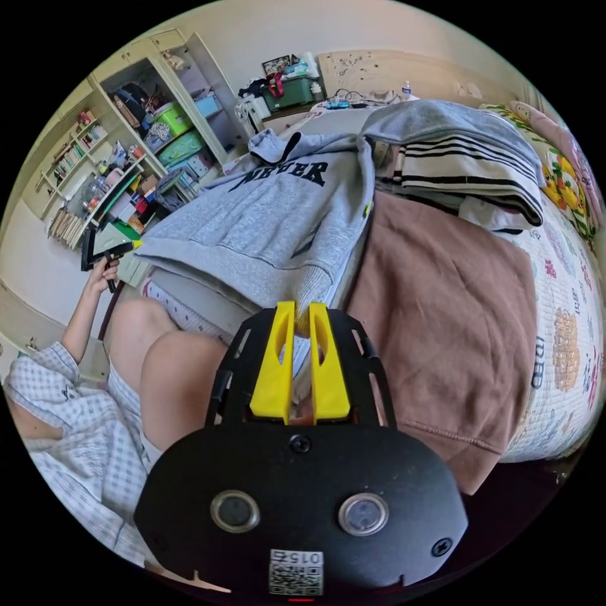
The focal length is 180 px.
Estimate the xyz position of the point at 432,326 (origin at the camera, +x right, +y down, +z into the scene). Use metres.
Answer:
(0.200, 0.031, 0.239)

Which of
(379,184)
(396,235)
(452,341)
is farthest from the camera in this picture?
(379,184)

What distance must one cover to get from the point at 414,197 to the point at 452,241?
0.20m

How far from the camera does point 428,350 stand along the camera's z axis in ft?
0.75

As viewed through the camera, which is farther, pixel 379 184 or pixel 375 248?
pixel 379 184

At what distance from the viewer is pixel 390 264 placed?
0.978 feet

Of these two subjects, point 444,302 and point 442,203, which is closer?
point 444,302

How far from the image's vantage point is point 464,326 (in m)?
0.22

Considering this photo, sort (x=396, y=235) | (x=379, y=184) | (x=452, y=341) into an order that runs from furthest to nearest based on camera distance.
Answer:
(x=379, y=184) → (x=396, y=235) → (x=452, y=341)

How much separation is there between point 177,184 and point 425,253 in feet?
9.60

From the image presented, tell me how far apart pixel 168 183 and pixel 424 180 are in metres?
2.40

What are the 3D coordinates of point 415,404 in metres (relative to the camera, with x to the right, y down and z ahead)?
(0.159, 0.141, 0.206)

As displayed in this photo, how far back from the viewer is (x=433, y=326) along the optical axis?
0.783ft

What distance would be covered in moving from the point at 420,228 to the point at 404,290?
15.9cm

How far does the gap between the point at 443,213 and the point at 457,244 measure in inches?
3.69

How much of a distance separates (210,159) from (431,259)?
11.910 feet

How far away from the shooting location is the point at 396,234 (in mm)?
315

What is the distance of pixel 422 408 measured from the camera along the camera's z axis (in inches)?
7.88

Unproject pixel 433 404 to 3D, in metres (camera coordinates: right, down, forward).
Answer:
(0.187, 0.142, 0.197)

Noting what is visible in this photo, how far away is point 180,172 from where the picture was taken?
4.544ft

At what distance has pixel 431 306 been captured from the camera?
251 mm

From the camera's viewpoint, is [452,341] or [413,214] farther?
[413,214]

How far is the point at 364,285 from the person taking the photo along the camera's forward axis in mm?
302
